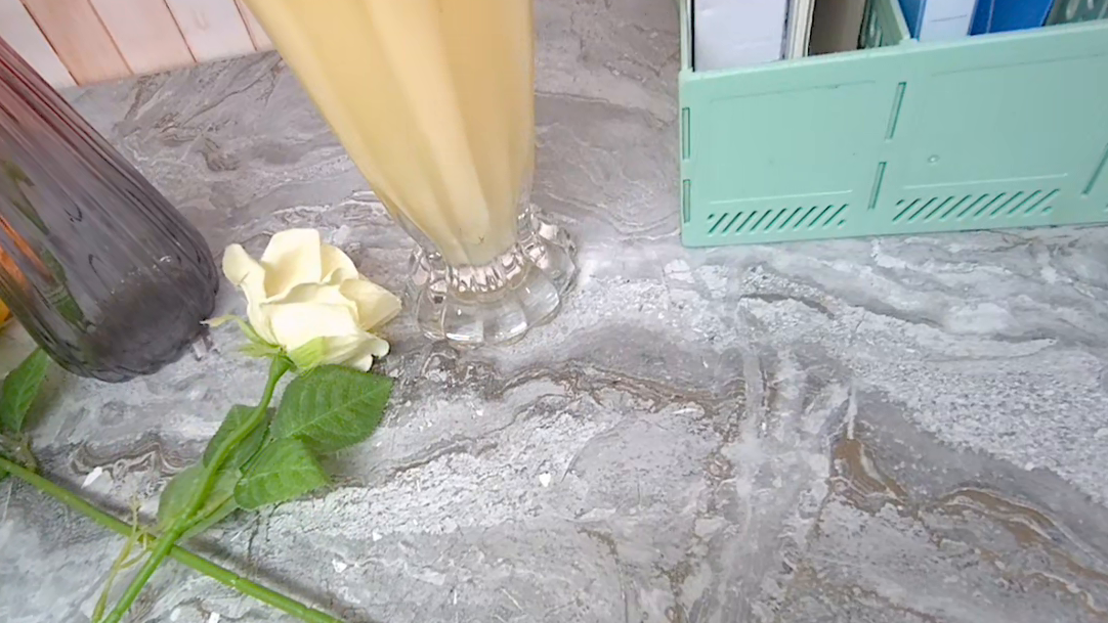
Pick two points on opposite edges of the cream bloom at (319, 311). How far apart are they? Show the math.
Real size ≈ 7.1 cm
Edge pixels: (260, 261), (375, 358)
Apparent size = sqrt((375 - 260)^2 + (358 - 261)^2) = 150 px
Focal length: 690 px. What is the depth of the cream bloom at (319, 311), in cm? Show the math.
Depth = focal length * real size / apparent size = 690 * 7.1 / 150 = 32.7 cm
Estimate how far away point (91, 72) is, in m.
0.669
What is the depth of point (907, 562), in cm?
24.4
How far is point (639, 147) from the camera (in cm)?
40.0
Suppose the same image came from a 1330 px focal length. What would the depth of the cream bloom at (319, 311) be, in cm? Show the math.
Depth = focal length * real size / apparent size = 1330 * 7.1 / 150 = 63.0 cm
